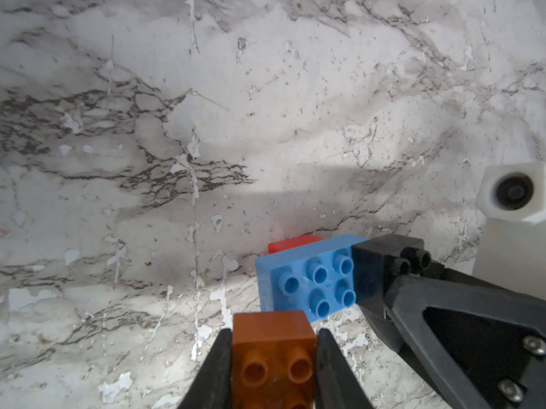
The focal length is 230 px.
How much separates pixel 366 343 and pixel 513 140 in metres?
0.258

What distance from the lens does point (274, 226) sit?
0.150 m

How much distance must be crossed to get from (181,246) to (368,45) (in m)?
0.187

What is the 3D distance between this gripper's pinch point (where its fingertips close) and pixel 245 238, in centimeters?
6.1

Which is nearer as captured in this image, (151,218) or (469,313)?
(469,313)

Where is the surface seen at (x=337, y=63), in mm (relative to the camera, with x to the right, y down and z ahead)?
(46, -93, 164)

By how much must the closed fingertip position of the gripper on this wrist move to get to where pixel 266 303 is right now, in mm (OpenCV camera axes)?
(-2, -5, 22)

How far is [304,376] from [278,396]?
1.2 cm

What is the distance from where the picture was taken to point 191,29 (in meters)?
0.128

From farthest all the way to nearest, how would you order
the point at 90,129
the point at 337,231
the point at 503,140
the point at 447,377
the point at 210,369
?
the point at 503,140 → the point at 337,231 → the point at 90,129 → the point at 447,377 → the point at 210,369

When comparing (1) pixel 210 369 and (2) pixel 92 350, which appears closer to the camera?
(1) pixel 210 369

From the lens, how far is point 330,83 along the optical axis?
162mm

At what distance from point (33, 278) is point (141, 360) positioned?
6.5cm

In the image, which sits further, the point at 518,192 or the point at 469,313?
the point at 518,192

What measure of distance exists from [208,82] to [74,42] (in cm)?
6.2

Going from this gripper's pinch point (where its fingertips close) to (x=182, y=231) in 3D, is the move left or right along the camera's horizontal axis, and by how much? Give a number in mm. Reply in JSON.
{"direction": "left", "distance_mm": 50}

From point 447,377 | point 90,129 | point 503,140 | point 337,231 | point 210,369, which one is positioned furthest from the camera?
point 503,140

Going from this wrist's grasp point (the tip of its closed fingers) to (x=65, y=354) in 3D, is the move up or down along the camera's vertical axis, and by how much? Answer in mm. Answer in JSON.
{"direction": "down", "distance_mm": 18}

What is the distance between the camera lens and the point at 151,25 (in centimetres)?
12.1

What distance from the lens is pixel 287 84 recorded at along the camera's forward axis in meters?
0.151

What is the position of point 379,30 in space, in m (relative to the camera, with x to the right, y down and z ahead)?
(0.080, -0.123, 0.177)

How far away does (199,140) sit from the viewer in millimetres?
132

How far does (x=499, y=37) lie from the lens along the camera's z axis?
0.234 m

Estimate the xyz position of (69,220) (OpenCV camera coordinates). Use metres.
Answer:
(-0.099, 0.007, 0.110)

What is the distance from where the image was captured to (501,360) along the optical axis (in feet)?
0.310

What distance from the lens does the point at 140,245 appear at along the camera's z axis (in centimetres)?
12.2

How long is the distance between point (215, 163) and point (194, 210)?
0.028m
